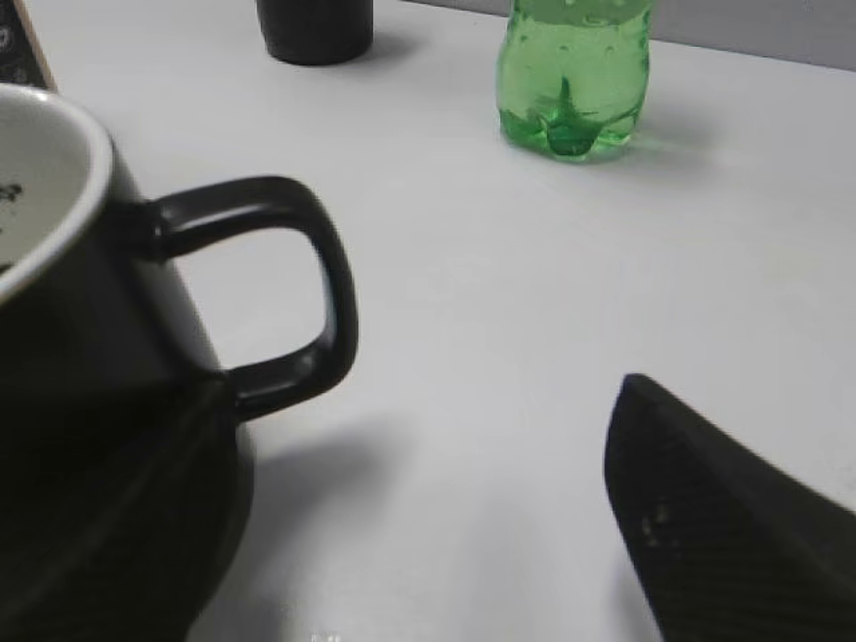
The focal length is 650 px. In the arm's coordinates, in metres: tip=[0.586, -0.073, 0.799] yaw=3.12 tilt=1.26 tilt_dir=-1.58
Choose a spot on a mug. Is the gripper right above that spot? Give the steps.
Mug: at (94, 443)
Going straight down, the gripper lands at: (429, 541)
Error right in the picture ≈ -0.048 m
Error up in the picture ≈ -0.014 m (as if seen from straight overhead; perspective puts the point's pixel above the landing spot)
Picture right, in the arm's axes = (cos(yaw), sin(yaw)) = (cos(3.12), sin(3.12)) = (-1.000, 0.022)
Picture up, in the arm's axes = (-sin(yaw), cos(yaw)) = (-0.022, -1.000)
Move = error right × picture right + error up × picture up = -0.048 × (-1.000, 0.022) + (-0.014) × (-0.022, -1.000) = (0.048, 0.013) m
Goal = tip + move = (0.586, -0.073) + (0.048, 0.013) = (0.634, -0.060) m
Length of the move = √(0.048² + 0.013²) = 0.050 m
Lined up (within 0.02 m)? 0.050 ≥ 0.02, so no
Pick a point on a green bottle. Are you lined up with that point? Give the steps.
Green bottle: at (575, 80)
Going straight down, the gripper lands at: (429, 541)
Error right in the picture ≈ 0.060 m
Error up in the picture ≈ 0.166 m
Picture right, in the arm's axes = (cos(yaw), sin(yaw)) = (cos(3.12), sin(3.12)) = (-1.000, 0.022)
Picture up, in the arm's axes = (-sin(yaw), cos(yaw)) = (-0.022, -1.000)
Move = error right × picture right + error up × picture up = 0.060 × (-1.000, 0.022) + 0.166 × (-0.022, -1.000) = (-0.064, -0.165) m
Goal = tip + move = (0.586, -0.073) + (-0.064, -0.165) = (0.522, -0.238) m
Length of the move = √((-0.064)² + (-0.165)²) = 0.177 m
Lined up (within 0.02 m)? 0.177 ≥ 0.02, so no
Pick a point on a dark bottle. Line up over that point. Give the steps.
Dark bottle: at (314, 27)
Going straight down, the gripper lands at: (429, 541)
Error right in the picture ≈ -0.051 m
Error up in the picture ≈ 0.266 m
Picture right, in the arm's axes = (cos(yaw), sin(yaw)) = (cos(3.12), sin(3.12)) = (-1.000, 0.022)
Picture up, in the arm's axes = (-sin(yaw), cos(yaw)) = (-0.022, -1.000)
Move = error right × picture right + error up × picture up = -0.051 × (-1.000, 0.022) + 0.266 × (-0.022, -1.000) = (0.045, -0.267) m
Goal = tip + move = (0.586, -0.073) + (0.045, -0.267) = (0.631, -0.340) m
Length of the move = √(0.045² + (-0.267)²) = 0.271 m
Already lined up (within 0.02 m)? 0.271 ≥ 0.02, so no
